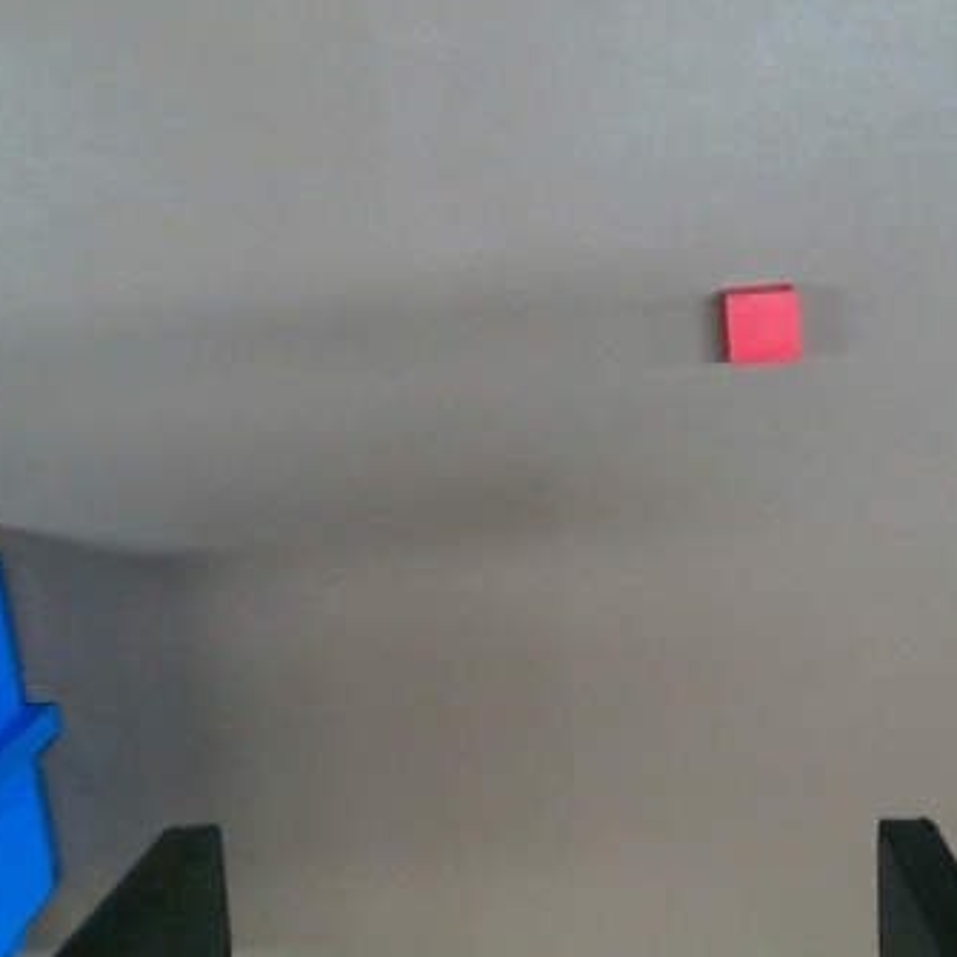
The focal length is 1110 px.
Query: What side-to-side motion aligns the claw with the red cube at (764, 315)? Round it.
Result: right 8 cm
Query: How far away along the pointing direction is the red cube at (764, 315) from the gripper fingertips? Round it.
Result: 40 cm
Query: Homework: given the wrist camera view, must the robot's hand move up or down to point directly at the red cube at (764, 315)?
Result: up
